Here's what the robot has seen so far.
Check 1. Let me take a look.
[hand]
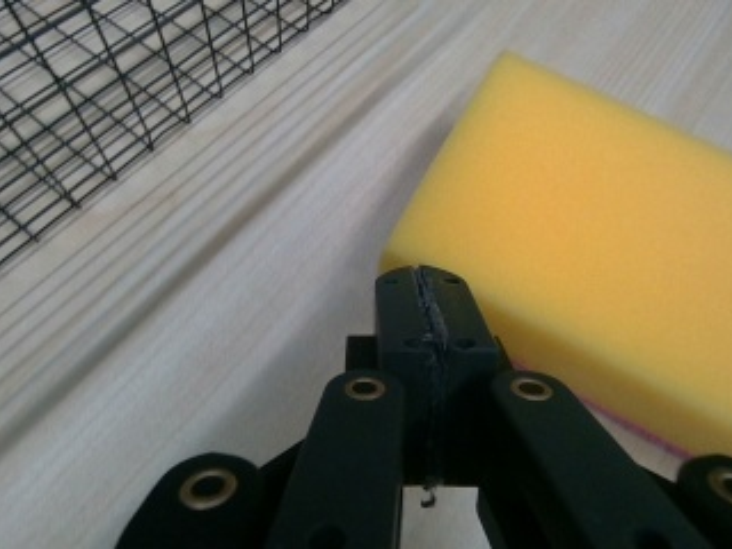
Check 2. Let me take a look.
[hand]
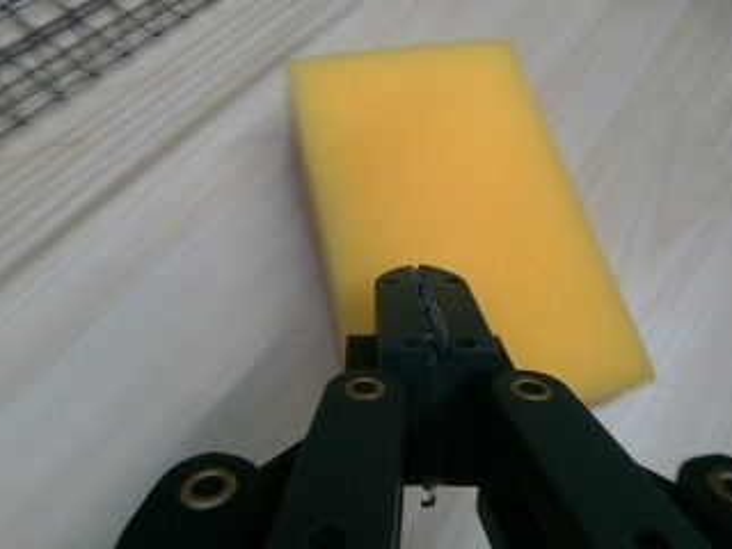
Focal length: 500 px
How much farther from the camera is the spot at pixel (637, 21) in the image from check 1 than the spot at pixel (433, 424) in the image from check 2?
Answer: 10.8 cm
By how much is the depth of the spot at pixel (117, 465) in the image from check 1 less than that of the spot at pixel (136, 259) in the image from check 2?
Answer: 2.9 cm
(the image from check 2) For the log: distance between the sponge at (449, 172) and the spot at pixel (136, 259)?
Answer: roughly 9.2 cm
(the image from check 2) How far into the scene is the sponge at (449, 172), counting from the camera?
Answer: roughly 12.1 cm
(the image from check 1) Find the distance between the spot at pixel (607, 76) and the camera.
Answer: roughly 17.3 cm
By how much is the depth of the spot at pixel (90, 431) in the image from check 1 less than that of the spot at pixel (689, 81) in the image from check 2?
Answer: 8.7 cm
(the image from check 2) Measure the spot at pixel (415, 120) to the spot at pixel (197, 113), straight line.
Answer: roughly 7.8 cm
